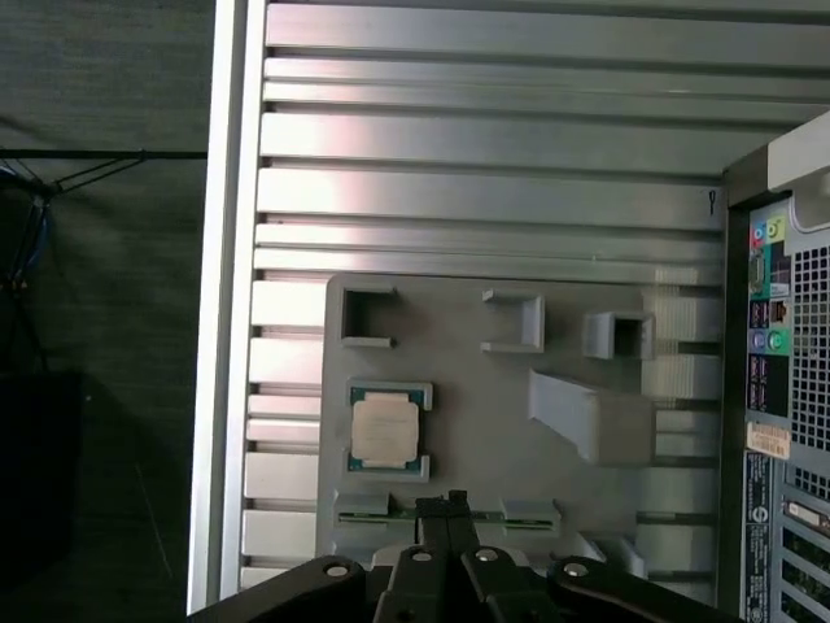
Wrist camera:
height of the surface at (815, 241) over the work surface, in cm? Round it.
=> Roughly 7 cm.
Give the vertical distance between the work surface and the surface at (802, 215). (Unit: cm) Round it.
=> Roughly 6 cm.
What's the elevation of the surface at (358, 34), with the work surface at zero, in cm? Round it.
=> Roughly 0 cm.
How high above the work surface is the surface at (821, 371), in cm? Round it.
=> Roughly 8 cm.
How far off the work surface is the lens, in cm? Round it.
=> Roughly 36 cm.
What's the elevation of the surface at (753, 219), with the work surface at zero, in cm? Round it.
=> Roughly 2 cm.
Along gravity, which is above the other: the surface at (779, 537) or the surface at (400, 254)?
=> The surface at (779, 537).
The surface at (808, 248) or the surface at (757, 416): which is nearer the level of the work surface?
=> The surface at (757, 416).
